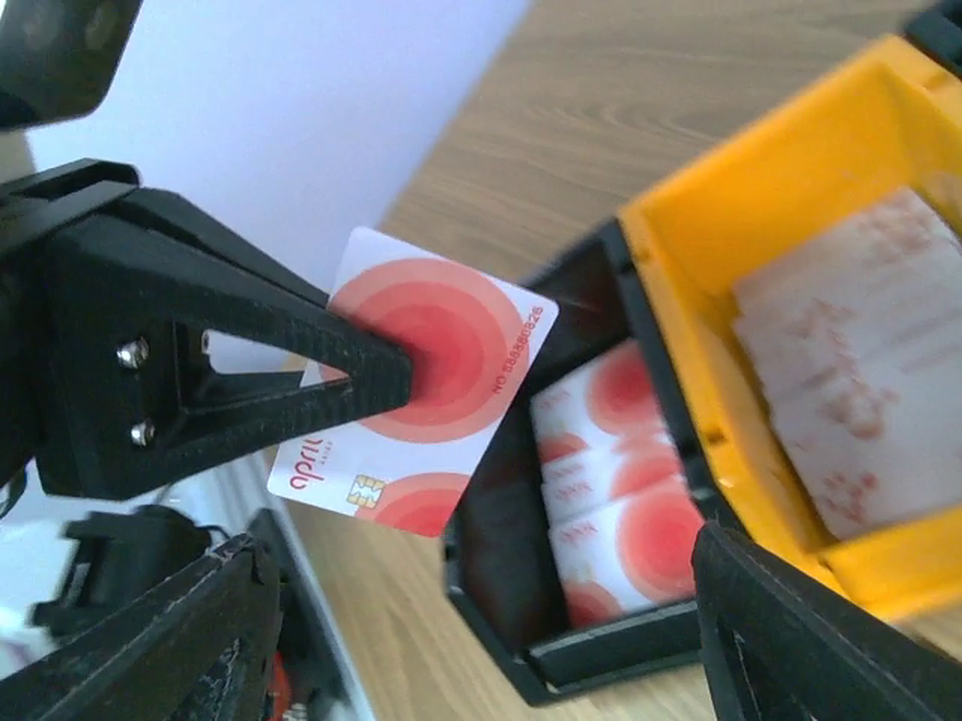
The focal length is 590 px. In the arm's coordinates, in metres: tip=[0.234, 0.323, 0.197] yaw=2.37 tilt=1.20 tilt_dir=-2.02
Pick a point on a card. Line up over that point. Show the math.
Card: at (396, 469)
Going straight down, the gripper lands at: (801, 676)
Offset right in the image ≈ -0.056 m
Offset up in the image ≈ 0.045 m
Image right, in the arm's axes = (cos(yaw), sin(yaw)) = (cos(2.37), sin(2.37)) = (-0.717, 0.697)
Image up, in the arm's axes = (-sin(yaw), cos(yaw)) = (-0.697, -0.717)
Move = offset right × image right + offset up × image up = -0.056 × (-0.717, 0.697) + 0.045 × (-0.697, -0.717) = (0.009, -0.071) m
New position = tip + move = (0.234, 0.323) + (0.009, -0.071) = (0.243, 0.252) m
Distance to move = √(0.009² + (-0.071)²) = 0.072 m
Already lined up (within 0.02 m)? 0.072 ≥ 0.02, so no
